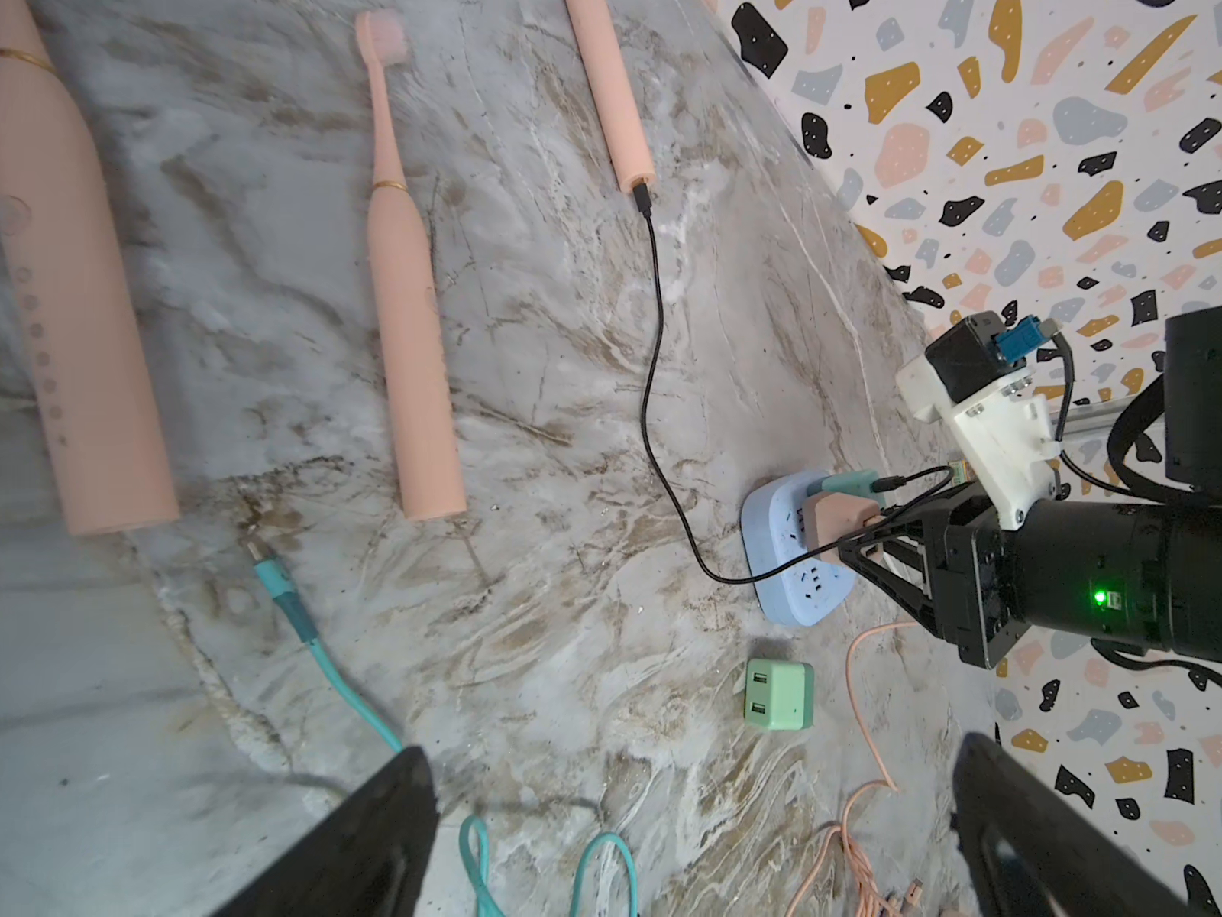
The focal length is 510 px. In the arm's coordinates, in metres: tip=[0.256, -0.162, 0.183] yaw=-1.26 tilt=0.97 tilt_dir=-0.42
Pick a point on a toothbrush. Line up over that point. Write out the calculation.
Toothbrush: at (432, 488)
Spot straight below the gripper: (403, 667)
Gap right in the picture ≈ -0.001 m
Gap up in the picture ≈ 0.070 m
Picture right, in the arm's axes = (cos(yaw), sin(yaw)) = (cos(-1.26), sin(-1.26)) = (0.306, -0.952)
Picture up, in the arm's axes = (-sin(yaw), cos(yaw)) = (0.952, 0.306)
Move = gap right * picture right + gap up * picture up = -0.001 * (0.306, -0.952) + 0.070 * (0.952, 0.306) = (0.066, 0.022) m
Goal = tip + move = (0.256, -0.162) + (0.066, 0.022) = (0.322, -0.140) m
Length of the move = sqrt(0.066^2 + 0.022^2) = 0.070 m
Already lined up (within 0.02 m)? 0.070 >= 0.02, so no
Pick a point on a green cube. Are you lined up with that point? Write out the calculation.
Green cube: at (779, 682)
Spot straight below the gripper: (403, 667)
Gap right in the picture ≈ 0.221 m
Gap up in the picture ≈ -0.028 m
Picture right, in the arm's axes = (cos(yaw), sin(yaw)) = (cos(-1.26), sin(-1.26)) = (0.306, -0.952)
Picture up, in the arm's axes = (-sin(yaw), cos(yaw)) = (0.952, 0.306)
Move = gap right * picture right + gap up * picture up = 0.221 * (0.306, -0.952) + (-0.028) * (0.952, 0.306) = (0.041, -0.219) m
Goal = tip + move = (0.256, -0.162) + (0.041, -0.219) = (0.297, -0.381) m
Length of the move = sqrt(0.041^2 + (-0.219)^2) = 0.223 m
Lined up (within 0.02 m)? 0.223 >= 0.02, so no
